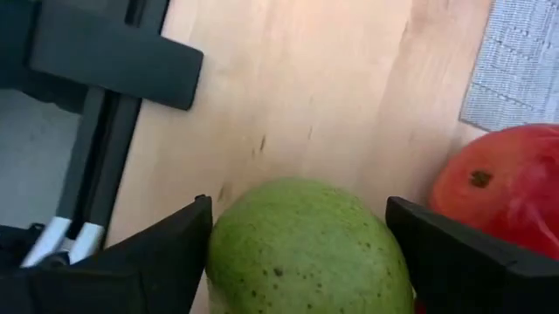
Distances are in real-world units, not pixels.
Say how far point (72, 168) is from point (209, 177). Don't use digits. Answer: two inches
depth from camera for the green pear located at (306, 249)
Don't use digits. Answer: three inches
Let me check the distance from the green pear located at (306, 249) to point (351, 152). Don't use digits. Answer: three inches
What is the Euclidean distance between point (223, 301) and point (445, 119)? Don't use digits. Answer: five inches
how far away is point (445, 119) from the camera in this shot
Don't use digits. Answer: six inches
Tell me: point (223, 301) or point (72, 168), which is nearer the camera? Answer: point (223, 301)
